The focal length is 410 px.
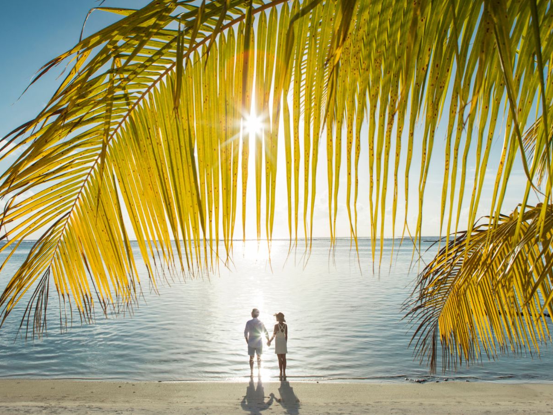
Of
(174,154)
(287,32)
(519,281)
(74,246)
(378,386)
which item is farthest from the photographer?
(378,386)

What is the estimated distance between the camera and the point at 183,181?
92cm

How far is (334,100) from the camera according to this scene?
0.72 m

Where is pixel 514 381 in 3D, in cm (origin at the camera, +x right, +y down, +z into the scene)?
(862, 629, 1548)

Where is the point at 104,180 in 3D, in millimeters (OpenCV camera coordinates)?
(-427, -66, 1006)

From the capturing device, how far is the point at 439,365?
17236 millimetres

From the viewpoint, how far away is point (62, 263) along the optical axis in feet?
3.84

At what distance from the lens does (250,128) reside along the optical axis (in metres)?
0.82

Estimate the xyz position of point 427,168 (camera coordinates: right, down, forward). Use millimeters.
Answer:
(244, -62, 683)

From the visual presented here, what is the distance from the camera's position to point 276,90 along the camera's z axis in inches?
27.2

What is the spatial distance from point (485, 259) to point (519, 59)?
1.17 meters

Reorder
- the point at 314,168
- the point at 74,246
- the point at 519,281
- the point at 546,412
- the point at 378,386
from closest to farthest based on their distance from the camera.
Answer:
the point at 314,168 → the point at 74,246 → the point at 519,281 → the point at 546,412 → the point at 378,386

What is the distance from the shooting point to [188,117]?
87 centimetres

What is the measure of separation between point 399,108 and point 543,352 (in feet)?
75.3

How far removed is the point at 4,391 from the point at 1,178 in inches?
636

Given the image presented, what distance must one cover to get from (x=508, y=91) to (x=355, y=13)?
1.23 feet

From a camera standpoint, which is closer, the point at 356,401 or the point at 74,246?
the point at 74,246

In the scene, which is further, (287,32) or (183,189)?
(183,189)

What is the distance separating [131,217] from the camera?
41.4 inches

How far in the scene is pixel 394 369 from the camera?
54.0ft

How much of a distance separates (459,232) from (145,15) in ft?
8.90

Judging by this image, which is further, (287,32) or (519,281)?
(519,281)

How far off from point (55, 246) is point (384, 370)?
17046 millimetres
